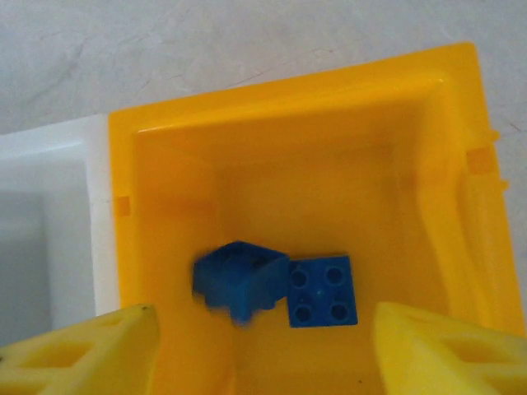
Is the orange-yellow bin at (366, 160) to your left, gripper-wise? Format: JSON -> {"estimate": false}
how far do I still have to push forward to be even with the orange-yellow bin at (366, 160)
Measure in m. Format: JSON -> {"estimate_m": 0.090}
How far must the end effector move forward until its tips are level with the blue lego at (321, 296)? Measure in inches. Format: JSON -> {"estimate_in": 1.7}
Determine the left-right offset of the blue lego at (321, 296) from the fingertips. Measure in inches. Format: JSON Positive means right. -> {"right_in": 1.0}
